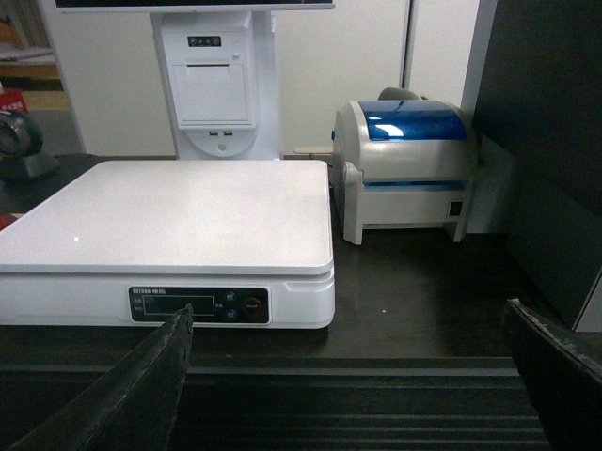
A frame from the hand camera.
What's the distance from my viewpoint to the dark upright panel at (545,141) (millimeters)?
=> about 349 millimeters
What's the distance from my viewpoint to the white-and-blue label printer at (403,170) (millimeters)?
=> about 491 millimeters
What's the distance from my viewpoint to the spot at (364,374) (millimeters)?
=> about 376 millimeters
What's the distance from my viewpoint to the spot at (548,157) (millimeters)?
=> about 345 millimeters
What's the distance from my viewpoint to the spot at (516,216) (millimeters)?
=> about 505 millimeters
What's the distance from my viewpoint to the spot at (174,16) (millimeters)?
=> about 535 millimeters
